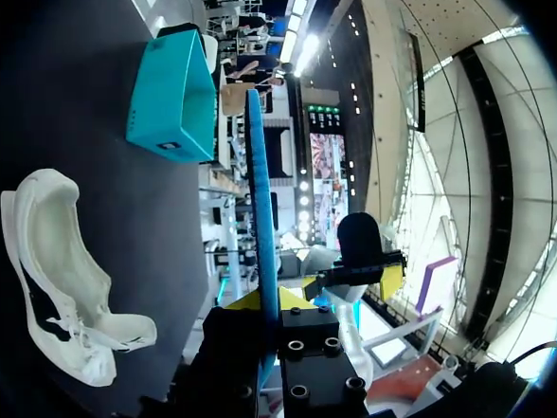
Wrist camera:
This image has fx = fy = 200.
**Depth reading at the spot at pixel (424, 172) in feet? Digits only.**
14.4

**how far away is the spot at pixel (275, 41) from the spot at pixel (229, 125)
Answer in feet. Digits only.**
15.4

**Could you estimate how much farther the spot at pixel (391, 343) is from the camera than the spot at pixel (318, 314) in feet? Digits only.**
7.4

